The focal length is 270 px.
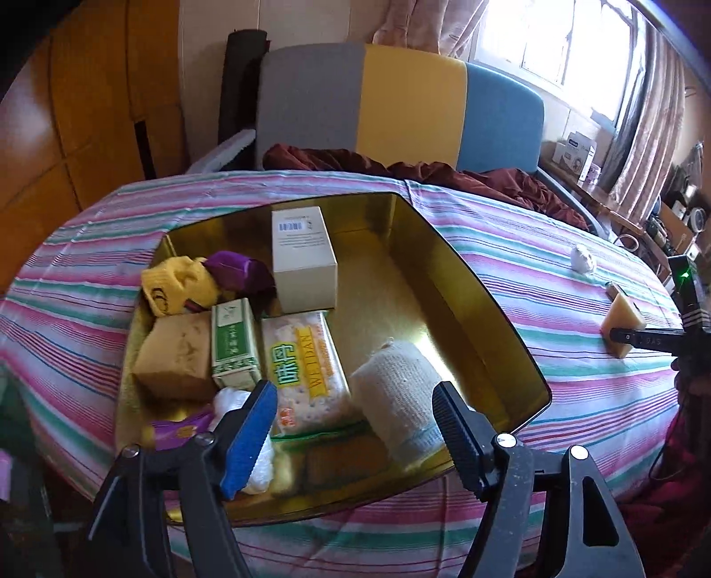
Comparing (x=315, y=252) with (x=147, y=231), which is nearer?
(x=315, y=252)

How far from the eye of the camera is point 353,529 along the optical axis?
0.424 ft

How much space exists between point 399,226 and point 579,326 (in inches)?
10.59

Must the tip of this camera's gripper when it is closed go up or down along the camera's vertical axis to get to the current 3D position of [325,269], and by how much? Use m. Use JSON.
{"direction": "up", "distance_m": 0.066}

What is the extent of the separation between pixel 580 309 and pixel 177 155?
1.54 meters

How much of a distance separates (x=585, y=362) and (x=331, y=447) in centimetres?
28.5

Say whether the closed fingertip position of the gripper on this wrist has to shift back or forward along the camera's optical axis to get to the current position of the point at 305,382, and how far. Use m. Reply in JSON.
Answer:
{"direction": "forward", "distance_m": 0.039}

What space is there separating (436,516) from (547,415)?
0.13 meters

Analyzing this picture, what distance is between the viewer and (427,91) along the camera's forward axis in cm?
70.1

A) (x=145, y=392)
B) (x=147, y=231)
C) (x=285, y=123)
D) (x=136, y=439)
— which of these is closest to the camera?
(x=136, y=439)

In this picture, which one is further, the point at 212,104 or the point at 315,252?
the point at 212,104

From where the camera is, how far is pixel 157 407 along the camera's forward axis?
16.2cm

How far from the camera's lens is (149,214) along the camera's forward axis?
363mm

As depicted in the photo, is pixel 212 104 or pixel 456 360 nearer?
pixel 456 360

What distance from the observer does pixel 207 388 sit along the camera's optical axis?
0.534ft

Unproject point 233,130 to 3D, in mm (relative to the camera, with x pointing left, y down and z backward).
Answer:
(483, -723, -840)

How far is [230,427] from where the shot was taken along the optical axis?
78mm

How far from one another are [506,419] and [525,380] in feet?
0.13

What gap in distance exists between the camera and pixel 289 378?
16.9cm

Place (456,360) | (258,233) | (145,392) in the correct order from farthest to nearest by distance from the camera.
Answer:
1. (258,233)
2. (456,360)
3. (145,392)

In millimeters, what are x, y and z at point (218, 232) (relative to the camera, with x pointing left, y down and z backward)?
(150, -87, -268)

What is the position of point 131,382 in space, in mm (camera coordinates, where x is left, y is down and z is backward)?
(154, 50, -138)

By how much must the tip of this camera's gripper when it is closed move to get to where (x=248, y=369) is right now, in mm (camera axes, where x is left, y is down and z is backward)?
(67, 3, -32)

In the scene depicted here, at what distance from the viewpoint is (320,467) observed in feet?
0.51

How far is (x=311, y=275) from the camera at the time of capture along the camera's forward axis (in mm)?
211

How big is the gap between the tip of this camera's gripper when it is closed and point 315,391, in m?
0.04

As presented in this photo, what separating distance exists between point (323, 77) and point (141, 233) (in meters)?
0.81
